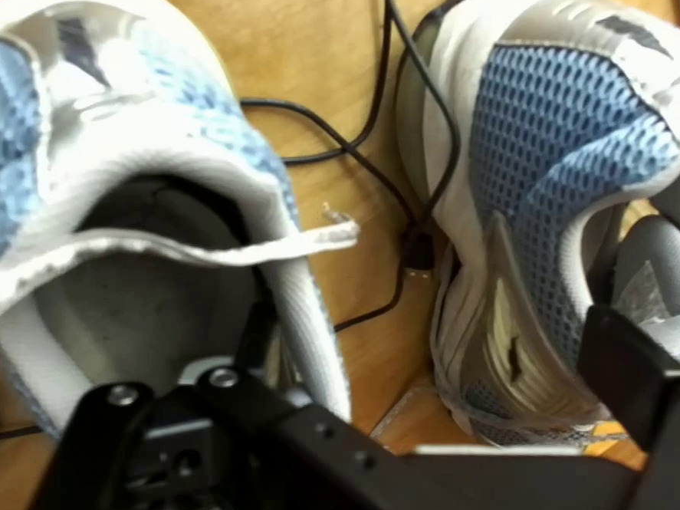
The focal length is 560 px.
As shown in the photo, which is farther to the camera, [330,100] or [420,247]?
[420,247]

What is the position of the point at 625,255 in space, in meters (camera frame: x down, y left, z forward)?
(0.000, -0.113, 0.227)

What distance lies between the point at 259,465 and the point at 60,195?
60 mm

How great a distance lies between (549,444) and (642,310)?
0.327 ft

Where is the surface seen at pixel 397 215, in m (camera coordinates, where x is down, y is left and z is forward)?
(-0.018, -0.025, 0.252)

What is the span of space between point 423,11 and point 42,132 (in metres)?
0.152

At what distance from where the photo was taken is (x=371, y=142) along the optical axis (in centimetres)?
22.9

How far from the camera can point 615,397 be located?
0.143 m

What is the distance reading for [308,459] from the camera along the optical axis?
84mm

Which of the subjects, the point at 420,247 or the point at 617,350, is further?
the point at 420,247

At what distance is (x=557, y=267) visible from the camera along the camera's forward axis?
176 millimetres

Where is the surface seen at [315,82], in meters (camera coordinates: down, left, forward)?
(-0.063, 0.009, 0.206)

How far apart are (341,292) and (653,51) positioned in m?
0.153

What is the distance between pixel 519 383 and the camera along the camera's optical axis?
0.774ft

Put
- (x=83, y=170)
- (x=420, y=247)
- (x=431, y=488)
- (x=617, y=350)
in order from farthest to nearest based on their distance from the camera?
(x=420, y=247)
(x=617, y=350)
(x=83, y=170)
(x=431, y=488)

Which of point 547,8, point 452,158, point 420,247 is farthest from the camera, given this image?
point 420,247

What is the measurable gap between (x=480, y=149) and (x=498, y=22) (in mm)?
39

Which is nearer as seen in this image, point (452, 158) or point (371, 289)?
point (452, 158)

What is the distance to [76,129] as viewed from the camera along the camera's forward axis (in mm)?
105

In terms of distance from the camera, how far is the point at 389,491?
76 mm

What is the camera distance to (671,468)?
0.083 m

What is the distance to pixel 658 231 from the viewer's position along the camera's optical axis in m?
0.209

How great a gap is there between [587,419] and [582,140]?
11.9cm
